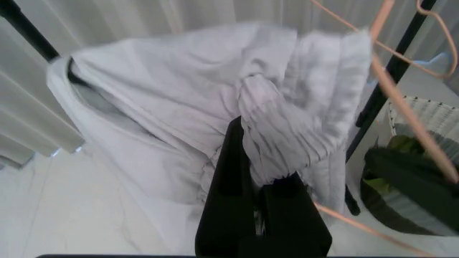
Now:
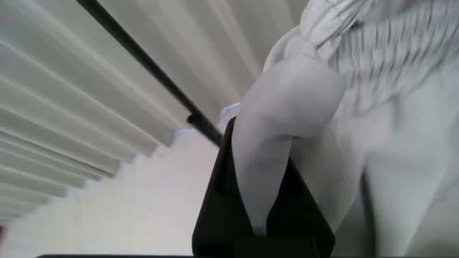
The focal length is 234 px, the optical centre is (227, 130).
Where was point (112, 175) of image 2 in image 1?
[21, 166]
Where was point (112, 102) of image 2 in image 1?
[39, 89]
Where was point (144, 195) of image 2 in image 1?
[56, 194]
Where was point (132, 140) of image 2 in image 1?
[54, 133]
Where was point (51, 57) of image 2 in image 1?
out of view
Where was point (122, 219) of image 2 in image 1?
[22, 218]
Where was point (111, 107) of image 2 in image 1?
[36, 95]
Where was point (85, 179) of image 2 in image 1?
out of view
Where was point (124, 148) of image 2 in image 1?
[43, 139]
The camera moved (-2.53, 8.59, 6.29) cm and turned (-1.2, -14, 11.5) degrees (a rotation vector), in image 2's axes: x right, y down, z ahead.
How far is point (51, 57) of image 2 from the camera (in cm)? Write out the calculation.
In image 1: out of view, so can't triangulate
Depth by eye: about 99.7 cm
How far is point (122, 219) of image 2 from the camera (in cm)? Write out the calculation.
In image 1: (22, 218)
Lens distortion: small
Without the rotation = (22, 218) rotated by (1.2, 14, -11.5) degrees = (124, 228)
Parallax in y = 228 - 219 = 9 px, too small to triangulate
Depth by eye: about 148.3 cm
